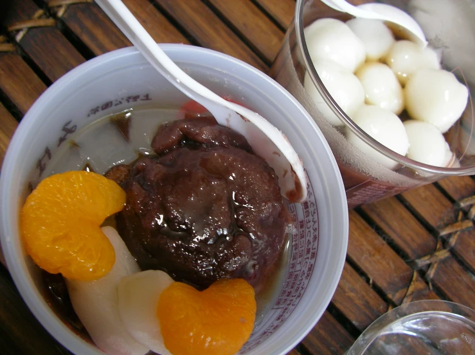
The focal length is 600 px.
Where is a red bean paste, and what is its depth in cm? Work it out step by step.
Location: (202, 205)
Edge pixels: (141, 158), (274, 266)
Span in the image = sqrt((274 - 141)**2 + (266 - 158)**2) = 171 px
Actual span ~ 5.9 cm
Distance from the camera = focal length * actual span / span in the image = 600 * 5.9 / 171 = 20.7 cm
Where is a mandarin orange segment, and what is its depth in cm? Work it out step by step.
Location: (71, 224)
Edge pixels: (63, 275), (79, 171)
Span in the image = sqrt((79 - 63)**2 + (275 - 171)**2) = 105 px
Actual span ~ 3.2 cm
Distance from the camera = focal length * actual span / span in the image = 600 * 3.2 / 105 = 18.3 cm
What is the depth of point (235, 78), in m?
0.211
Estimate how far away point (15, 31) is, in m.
0.238
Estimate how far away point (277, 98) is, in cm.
20.8
